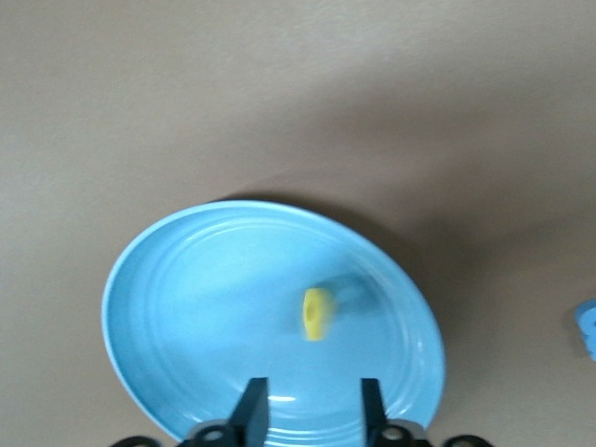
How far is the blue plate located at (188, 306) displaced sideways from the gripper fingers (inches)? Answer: 3.2 in left
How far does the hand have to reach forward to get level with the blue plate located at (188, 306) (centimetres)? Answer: 8.1 cm
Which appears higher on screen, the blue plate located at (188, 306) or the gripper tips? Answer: the blue plate located at (188, 306)
